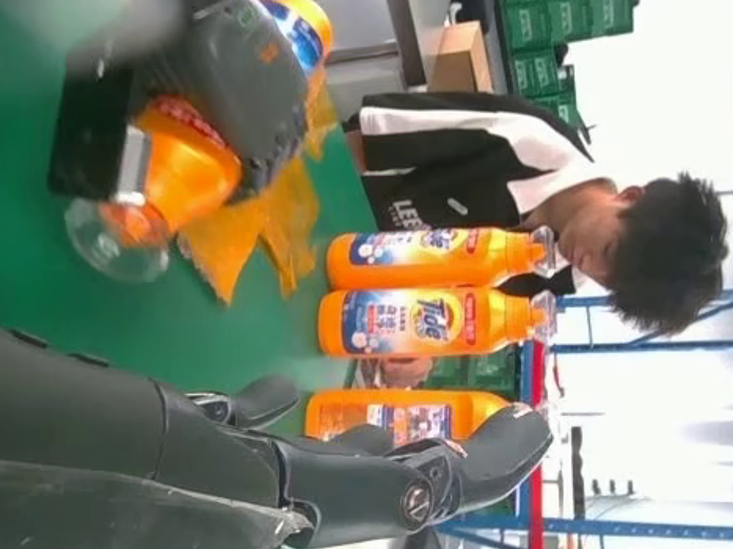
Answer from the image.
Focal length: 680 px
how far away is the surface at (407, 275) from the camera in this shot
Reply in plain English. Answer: That's 37.9 in.
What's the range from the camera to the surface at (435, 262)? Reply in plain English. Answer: Its depth is about 37.3 in.
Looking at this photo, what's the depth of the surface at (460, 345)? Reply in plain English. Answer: It's about 35.8 in away.
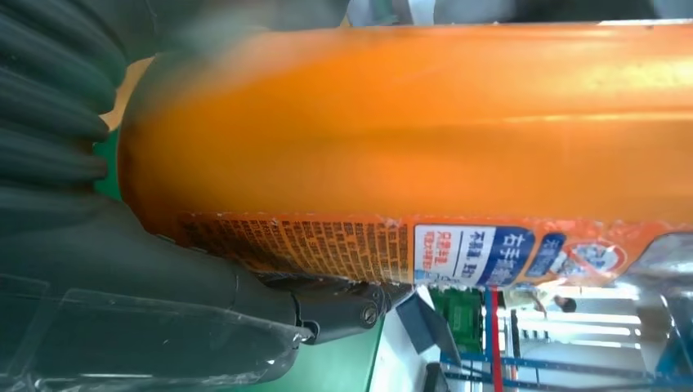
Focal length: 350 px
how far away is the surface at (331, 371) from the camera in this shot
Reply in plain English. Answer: That's 23.1 in.
